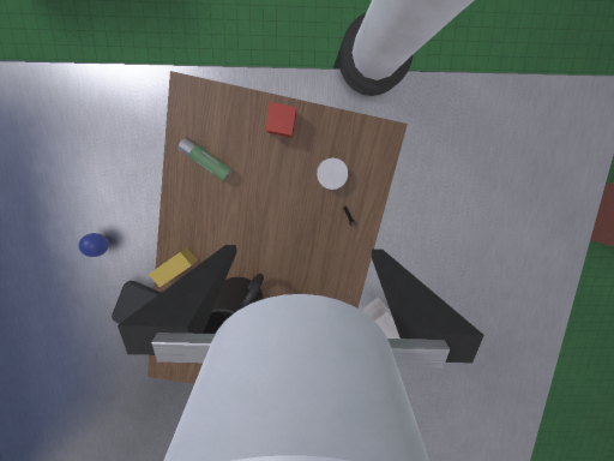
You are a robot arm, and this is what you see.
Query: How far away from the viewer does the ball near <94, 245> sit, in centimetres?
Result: 36.8cm
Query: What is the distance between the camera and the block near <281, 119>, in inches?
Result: 13.1in
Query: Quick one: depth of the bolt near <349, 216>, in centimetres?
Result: 39.0cm
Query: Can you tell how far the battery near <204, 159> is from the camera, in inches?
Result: 13.9in
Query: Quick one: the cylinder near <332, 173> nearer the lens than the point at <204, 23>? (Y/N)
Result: Y
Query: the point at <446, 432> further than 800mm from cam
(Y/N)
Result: N
